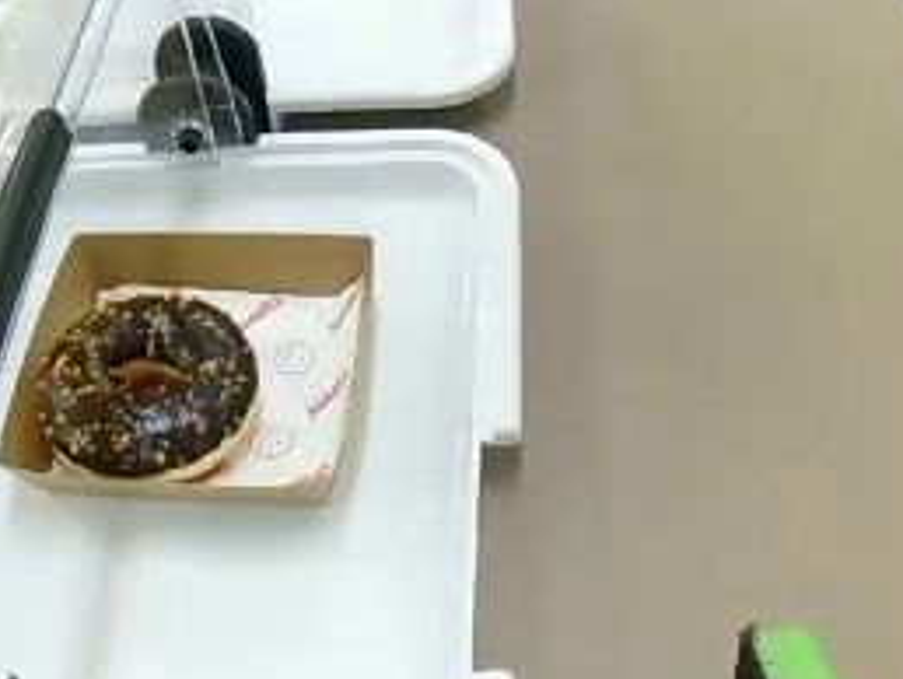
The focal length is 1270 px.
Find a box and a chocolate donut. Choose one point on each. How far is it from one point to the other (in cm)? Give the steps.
Box: at (271, 264), depth ~ 57.1 cm
Chocolate donut: at (148, 390), depth ~ 52.4 cm
Offset in the image plane ~ 7.4 cm
Depth offset = 57.1 - 52.4 = 4.7 cm
Straight-line distance = sqrt(offset in the image plane**2 + depth offset**2) = sqrt(7.4**2 + 4.7**2) = 8.8 cm
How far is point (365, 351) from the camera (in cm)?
54.4
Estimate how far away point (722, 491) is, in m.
0.486
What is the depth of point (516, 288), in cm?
53.7
